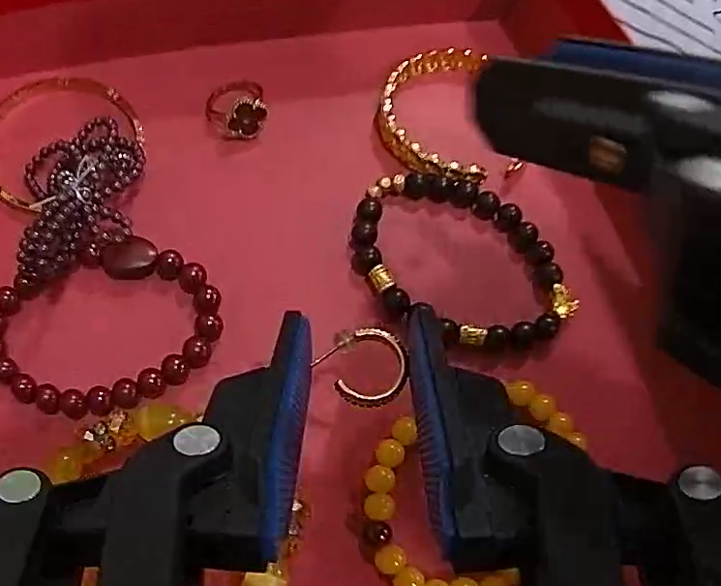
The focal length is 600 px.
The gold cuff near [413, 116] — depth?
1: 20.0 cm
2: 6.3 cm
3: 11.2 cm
1
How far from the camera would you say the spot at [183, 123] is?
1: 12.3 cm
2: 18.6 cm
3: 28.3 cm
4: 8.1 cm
2
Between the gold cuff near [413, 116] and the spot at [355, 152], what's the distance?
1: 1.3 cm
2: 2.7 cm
2
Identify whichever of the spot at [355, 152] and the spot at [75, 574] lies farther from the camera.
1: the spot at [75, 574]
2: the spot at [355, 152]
2
